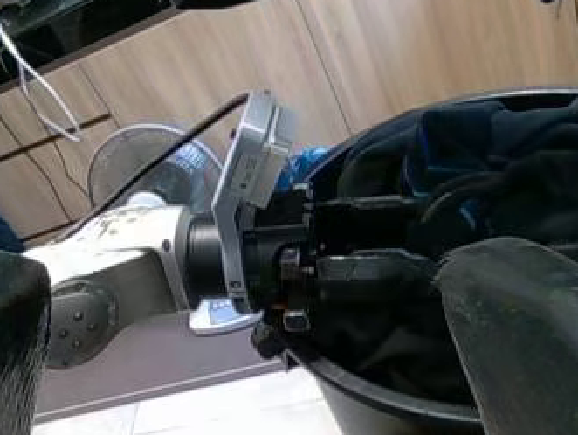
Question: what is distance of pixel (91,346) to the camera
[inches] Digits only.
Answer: 13.2

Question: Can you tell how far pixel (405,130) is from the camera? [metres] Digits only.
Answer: 0.466

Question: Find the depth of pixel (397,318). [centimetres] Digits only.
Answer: 34.9

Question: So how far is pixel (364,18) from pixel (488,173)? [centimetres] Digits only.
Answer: 95.1

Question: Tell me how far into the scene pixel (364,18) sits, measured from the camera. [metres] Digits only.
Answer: 1.279

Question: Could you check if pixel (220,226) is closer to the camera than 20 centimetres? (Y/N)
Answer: N

